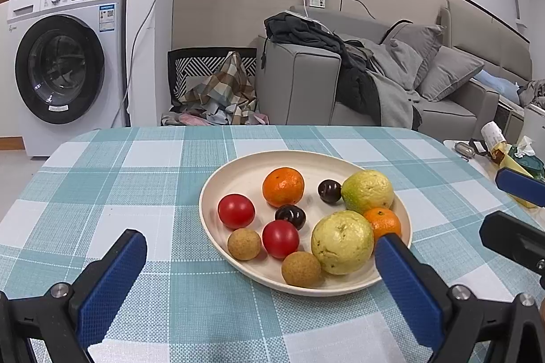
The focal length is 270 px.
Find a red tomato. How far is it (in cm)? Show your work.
Pixel: (236, 210)
Opposite edges: (218, 211), (254, 211)
Span in pixels = 254 - 218 = 36 px
Actual span ≈ 3.1 cm
Distance from the camera = focal length · actual span / span in pixels = 270 · 3.1 / 36 = 23.2 cm
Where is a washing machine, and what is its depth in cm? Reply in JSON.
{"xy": [66, 28], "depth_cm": 80.7}
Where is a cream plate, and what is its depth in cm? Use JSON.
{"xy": [243, 174], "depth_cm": 29.9}
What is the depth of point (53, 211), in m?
0.222
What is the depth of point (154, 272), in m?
0.187
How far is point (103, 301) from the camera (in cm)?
6.8
